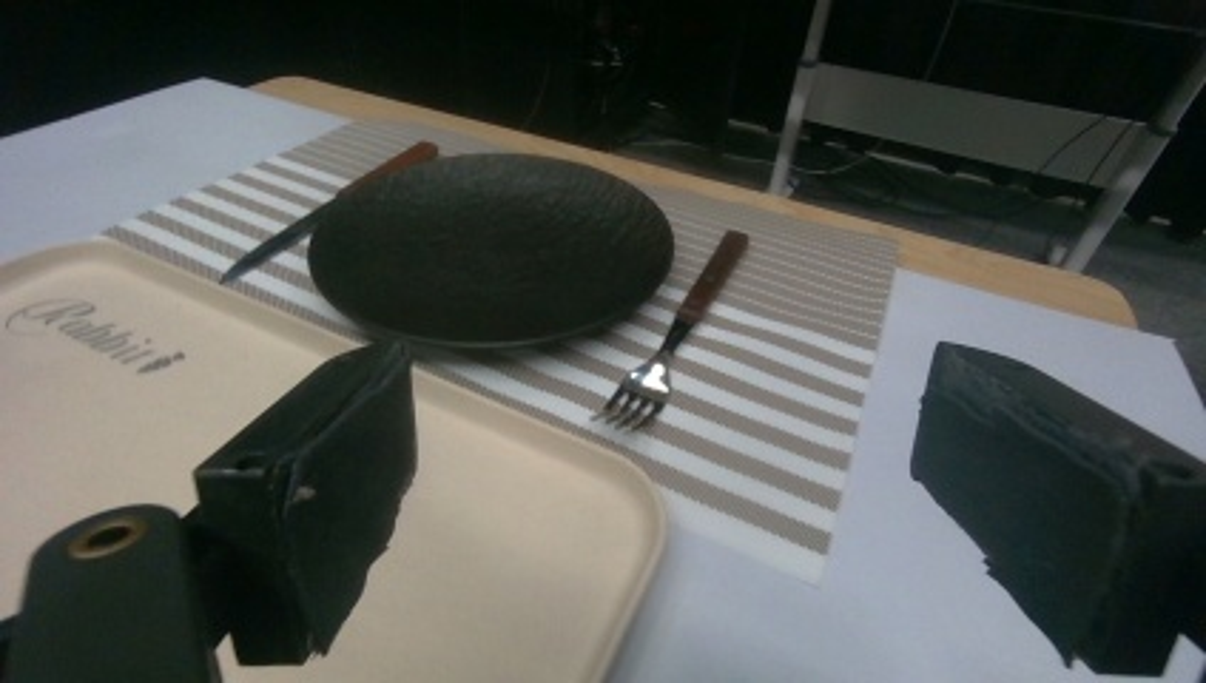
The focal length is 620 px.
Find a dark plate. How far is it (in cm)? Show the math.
Position in the image: (487, 249)
Edge pixels: (311, 250), (672, 250)
Size in the image = 672 - 311 = 361 px
Real size: about 20.2 cm
Distance from the camera = focal length * real size / size in the image = 620 * 20.2 / 361 = 34.7 cm
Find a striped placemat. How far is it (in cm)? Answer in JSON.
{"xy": [743, 451], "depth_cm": 27.8}
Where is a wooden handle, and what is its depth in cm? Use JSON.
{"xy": [729, 249], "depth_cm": 39.0}
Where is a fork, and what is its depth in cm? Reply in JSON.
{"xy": [638, 399], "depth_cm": 29.6}
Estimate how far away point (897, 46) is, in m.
1.669
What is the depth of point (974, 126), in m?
1.461
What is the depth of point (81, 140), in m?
0.481
